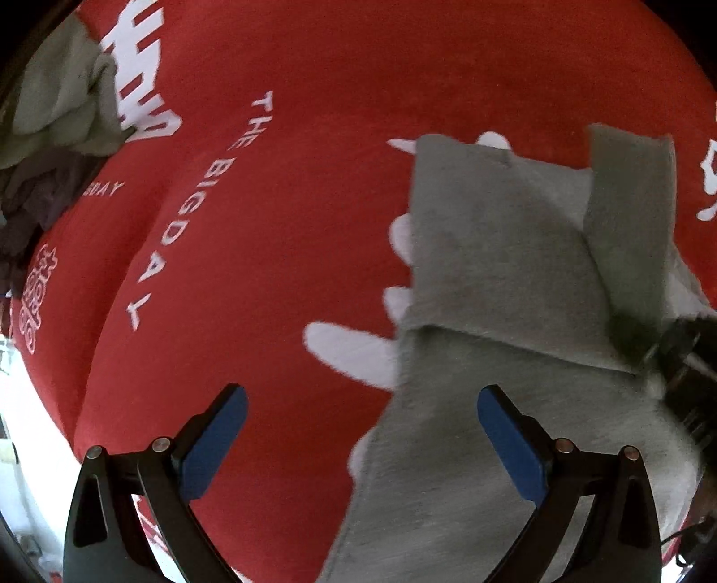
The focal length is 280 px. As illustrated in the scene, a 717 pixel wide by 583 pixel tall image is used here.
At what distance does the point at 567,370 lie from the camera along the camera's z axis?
119 mm

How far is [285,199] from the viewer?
19.9 cm

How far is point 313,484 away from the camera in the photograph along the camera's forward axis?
0.13 metres

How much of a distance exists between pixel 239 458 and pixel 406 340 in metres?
0.12

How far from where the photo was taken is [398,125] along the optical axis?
0.22 meters

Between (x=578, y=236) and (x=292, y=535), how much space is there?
0.890 ft

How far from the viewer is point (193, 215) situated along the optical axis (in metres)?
0.21

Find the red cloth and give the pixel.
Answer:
(313, 112)

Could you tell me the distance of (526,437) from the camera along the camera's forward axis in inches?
2.69

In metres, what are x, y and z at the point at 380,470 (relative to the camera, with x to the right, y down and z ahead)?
(0.009, 0.079, 0.115)

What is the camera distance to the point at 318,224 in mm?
186

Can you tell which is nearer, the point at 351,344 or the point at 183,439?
the point at 183,439

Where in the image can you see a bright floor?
(27, 404)

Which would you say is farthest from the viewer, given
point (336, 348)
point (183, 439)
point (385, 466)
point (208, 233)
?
point (208, 233)

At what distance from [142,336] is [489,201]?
27.5 centimetres

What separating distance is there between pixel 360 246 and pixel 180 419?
0.550 ft

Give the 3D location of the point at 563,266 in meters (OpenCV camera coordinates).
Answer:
(0.129, -0.025, 0.141)

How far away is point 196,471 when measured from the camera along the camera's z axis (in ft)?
0.20

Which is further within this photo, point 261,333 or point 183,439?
point 261,333

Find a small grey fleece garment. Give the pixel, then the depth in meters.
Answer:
(492, 268), 0.143 meters
